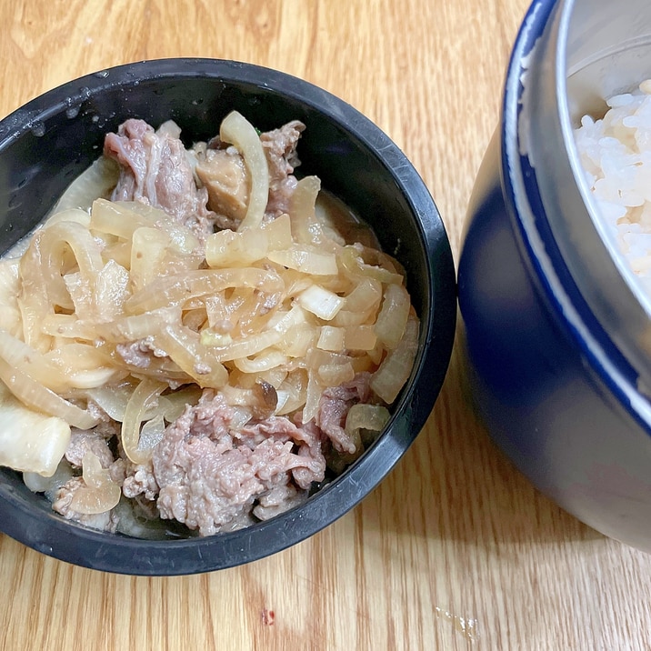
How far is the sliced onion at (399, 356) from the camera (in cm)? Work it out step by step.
Edge pixels: (418, 319), (373, 392)
Physical size ≈ 2.1 cm
Size in pixels = √((418 − 373)² + (392 − 319)²) = 86 px
Focal length ≈ 710 px
Distance from the camera = focal length × physical size ÷ size in pixels = 710 × 2.1 ÷ 86 = 17.3 cm
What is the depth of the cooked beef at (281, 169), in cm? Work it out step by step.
Edge pixels: (279, 127), (286, 212)
Physical size ≈ 2.4 cm
Size in pixels = √((286 − 279)² + (212 − 127)²) = 85 px
Distance from the camera = focal length × physical size ÷ size in pixels = 710 × 2.4 ÷ 85 = 20.0 cm
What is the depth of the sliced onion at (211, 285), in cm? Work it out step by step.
Edge pixels: (127, 300), (280, 276)
Physical size ≈ 3.8 cm
Size in pixels = √((280 − 127)² + (300 − 276)²) = 155 px
Distance from the camera = focal length × physical size ÷ size in pixels = 710 × 3.8 ÷ 155 = 17.4 cm
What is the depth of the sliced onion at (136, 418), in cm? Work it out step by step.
Edge pixels: (150, 379), (130, 461)
Physical size ≈ 2.0 cm
Size in pixels = √((150 − 130)² + (461 − 379)²) = 84 px
Distance from the camera = focal length × physical size ÷ size in pixels = 710 × 2.0 ÷ 84 = 16.9 cm
